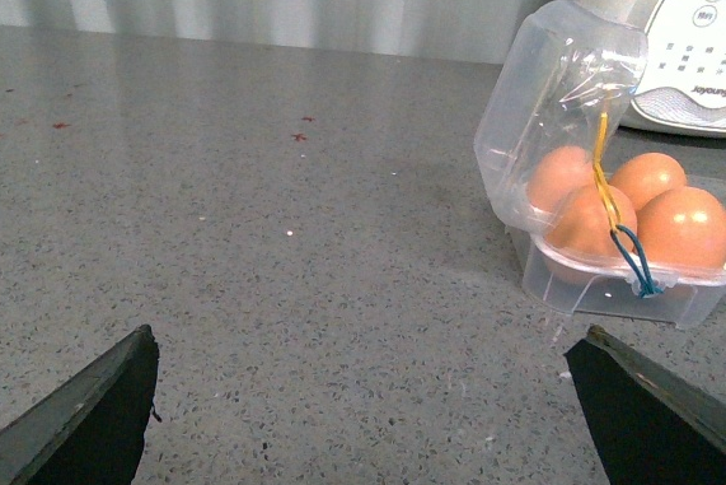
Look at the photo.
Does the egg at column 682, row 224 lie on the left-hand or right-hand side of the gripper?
Right
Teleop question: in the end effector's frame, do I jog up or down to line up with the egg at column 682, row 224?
Down
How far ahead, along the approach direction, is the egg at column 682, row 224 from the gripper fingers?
0.138 m
